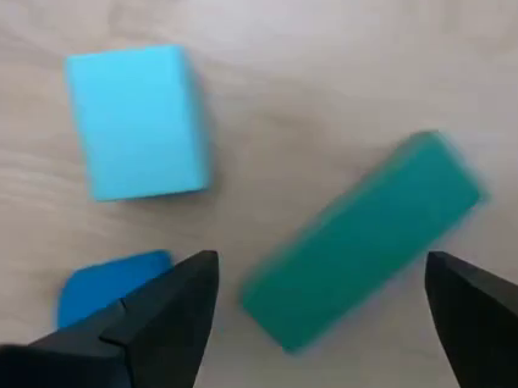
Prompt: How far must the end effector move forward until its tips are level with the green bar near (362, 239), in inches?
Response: Something like 0.3 in.

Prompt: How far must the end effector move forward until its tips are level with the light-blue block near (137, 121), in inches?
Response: Something like 0.3 in.

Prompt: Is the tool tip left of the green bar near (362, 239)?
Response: yes

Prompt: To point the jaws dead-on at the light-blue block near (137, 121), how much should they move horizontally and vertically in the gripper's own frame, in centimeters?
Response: Move the gripper 4.9 cm to the left and 3.8 cm up.

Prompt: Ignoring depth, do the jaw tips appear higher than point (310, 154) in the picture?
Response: No.

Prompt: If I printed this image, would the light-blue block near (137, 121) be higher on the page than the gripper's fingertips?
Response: Yes.

